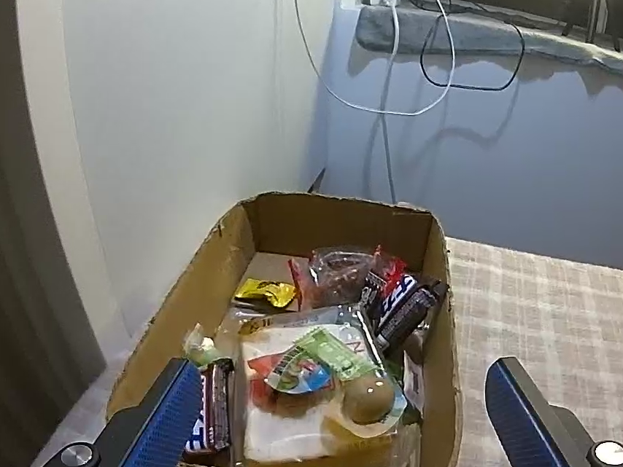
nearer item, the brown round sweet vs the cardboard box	The brown round sweet.
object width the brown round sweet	2.6 cm.
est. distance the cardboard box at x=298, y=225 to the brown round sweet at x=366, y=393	20.4 cm.
